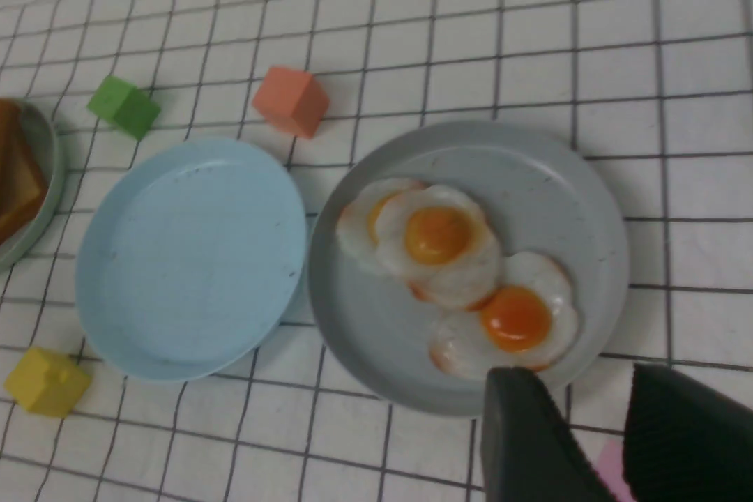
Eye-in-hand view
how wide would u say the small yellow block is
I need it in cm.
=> 4.8 centimetres
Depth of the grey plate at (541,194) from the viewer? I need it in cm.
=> 38.1 centimetres
